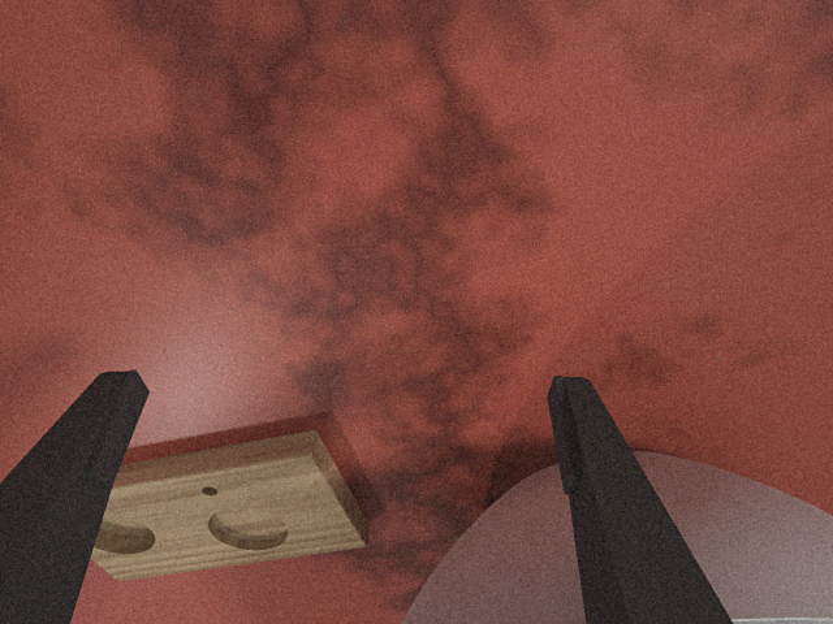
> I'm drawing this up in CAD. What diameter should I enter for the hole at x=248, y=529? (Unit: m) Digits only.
0.03
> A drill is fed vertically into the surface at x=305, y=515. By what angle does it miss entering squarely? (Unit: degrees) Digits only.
0
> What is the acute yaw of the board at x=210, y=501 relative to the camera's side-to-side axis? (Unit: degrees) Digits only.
15
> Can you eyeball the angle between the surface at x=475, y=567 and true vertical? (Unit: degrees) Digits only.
25
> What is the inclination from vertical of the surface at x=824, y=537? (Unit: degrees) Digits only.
22
